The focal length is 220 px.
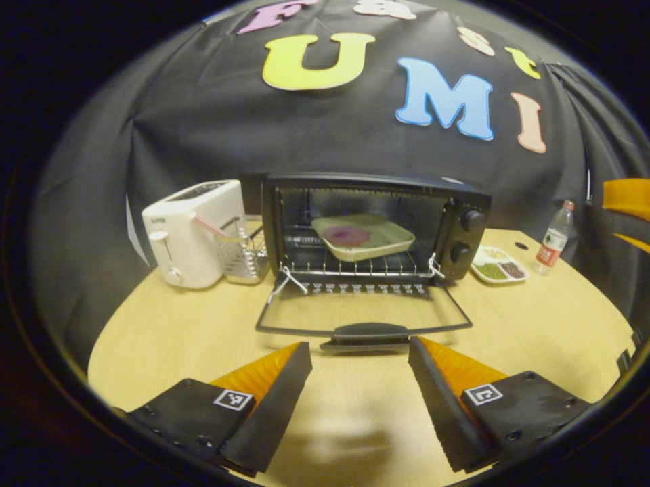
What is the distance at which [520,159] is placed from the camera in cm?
48.5

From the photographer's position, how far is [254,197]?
24.14 inches

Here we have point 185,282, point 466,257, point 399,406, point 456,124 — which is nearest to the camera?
point 399,406

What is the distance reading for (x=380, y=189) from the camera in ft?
0.898

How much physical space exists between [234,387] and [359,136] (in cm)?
62.5

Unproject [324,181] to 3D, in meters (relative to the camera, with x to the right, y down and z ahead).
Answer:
(-0.002, -0.093, 0.277)

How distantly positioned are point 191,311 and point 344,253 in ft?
0.990

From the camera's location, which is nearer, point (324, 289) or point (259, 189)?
point (324, 289)

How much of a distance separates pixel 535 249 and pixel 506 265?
0.917 ft

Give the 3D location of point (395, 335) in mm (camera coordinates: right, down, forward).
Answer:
(81, 126, 226)

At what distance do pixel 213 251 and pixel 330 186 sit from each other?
0.255 meters

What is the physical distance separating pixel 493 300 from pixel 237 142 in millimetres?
767

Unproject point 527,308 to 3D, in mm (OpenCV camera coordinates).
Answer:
(384, 145, 260)

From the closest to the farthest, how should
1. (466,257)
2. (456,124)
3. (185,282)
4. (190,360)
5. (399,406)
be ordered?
(399,406)
(190,360)
(466,257)
(185,282)
(456,124)

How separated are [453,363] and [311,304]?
26.9 centimetres

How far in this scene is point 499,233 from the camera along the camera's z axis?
0.585 meters

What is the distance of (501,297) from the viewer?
0.305 metres

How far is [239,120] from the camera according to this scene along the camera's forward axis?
19.75 inches

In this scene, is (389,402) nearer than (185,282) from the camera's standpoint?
Yes

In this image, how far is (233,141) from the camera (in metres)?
0.532

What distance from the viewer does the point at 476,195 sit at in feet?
0.859

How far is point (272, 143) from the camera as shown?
0.538 metres
